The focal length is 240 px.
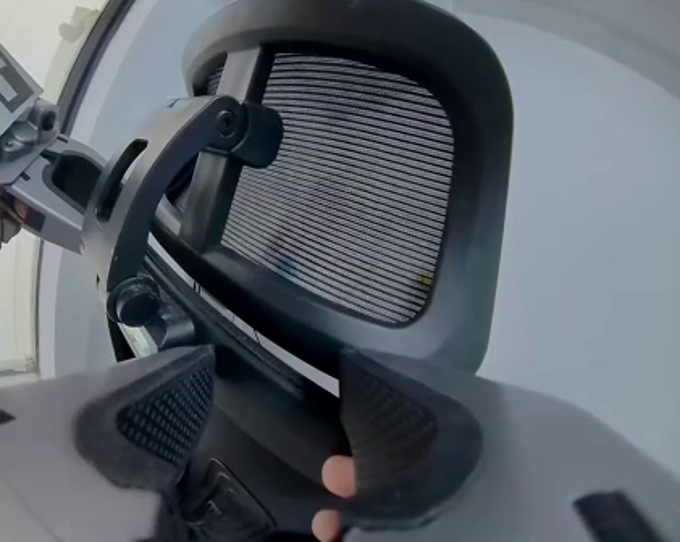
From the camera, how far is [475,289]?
0.347 feet

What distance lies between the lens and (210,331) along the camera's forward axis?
0.09 meters

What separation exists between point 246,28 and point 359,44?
0.06m

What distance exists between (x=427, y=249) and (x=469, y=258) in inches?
0.71

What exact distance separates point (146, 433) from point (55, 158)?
23.7 centimetres

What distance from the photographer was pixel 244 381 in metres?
0.10

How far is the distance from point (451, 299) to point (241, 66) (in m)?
0.15

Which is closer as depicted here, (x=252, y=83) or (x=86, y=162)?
(x=252, y=83)

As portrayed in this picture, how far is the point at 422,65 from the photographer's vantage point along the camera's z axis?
0.271ft

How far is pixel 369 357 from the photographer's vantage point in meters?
0.09

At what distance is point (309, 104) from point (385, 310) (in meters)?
0.10

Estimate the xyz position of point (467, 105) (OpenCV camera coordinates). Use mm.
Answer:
(57, -65, 87)

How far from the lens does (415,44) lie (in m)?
0.08

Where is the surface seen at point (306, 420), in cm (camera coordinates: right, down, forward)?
(-1.1, 6.0, 9.3)

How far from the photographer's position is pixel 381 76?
9.2cm

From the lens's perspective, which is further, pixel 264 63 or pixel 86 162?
pixel 86 162

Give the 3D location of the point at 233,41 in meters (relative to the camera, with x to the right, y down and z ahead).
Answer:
(-0.049, -0.119, 0.084)

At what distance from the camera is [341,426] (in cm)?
9.2

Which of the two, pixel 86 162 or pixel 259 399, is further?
pixel 86 162

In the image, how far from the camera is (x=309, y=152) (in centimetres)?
10.3

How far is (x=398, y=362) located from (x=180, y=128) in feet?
0.40
